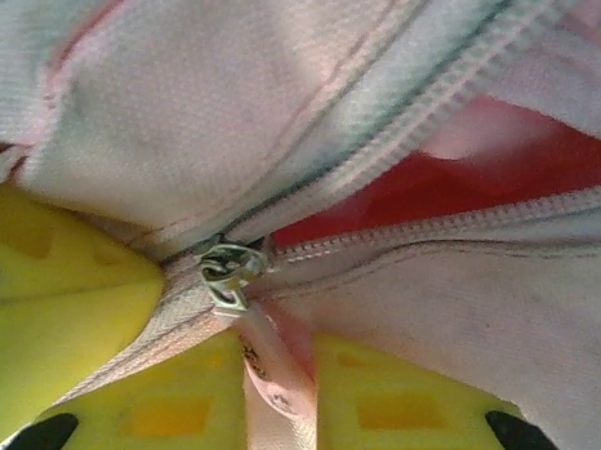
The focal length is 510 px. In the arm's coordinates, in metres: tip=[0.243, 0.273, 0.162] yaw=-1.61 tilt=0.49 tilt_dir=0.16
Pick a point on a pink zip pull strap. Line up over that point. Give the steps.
Pink zip pull strap: at (272, 375)
Spot straight below the gripper: (282, 359)
Error right in the picture ≈ -0.002 m
Error up in the picture ≈ -0.002 m
Picture right, in the arm's axes = (cos(yaw), sin(yaw)) = (cos(-1.61), sin(-1.61)) = (-0.039, -0.999)
Picture up, in the arm's axes = (-sin(yaw), cos(yaw)) = (0.999, -0.039)
Move = error right × picture right + error up × picture up = -0.002 × (-0.039, -0.999) + (-0.002) × (0.999, -0.039) = (-0.002, 0.002) m
Goal = tip + move = (0.243, 0.273) + (-0.002, 0.002) = (0.241, 0.275) m
Distance to move = √((-0.002)² + 0.002²) = 0.003 m
Lined up before moving (within 0.02 m)? 0.003 < 0.02, so yes
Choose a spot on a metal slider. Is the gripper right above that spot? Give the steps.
Metal slider: at (230, 273)
Spot straight below the gripper: (282, 359)
Error right in the picture ≈ -0.007 m
Error up in the picture ≈ 0.019 m
Picture right, in the arm's axes = (cos(yaw), sin(yaw)) = (cos(-1.61), sin(-1.61)) = (-0.039, -0.999)
Picture up, in the arm's axes = (-sin(yaw), cos(yaw)) = (0.999, -0.039)
Move = error right × picture right + error up × picture up = -0.007 × (-0.039, -0.999) + 0.019 × (0.999, -0.039) = (0.019, 0.006) m
Goal = tip + move = (0.243, 0.273) + (0.019, 0.006) = (0.262, 0.279) m
Distance to move = √(0.019² + 0.006²) = 0.01992 m
Lined up (within 0.02 m)? 0.01992 < 0.02, so yes
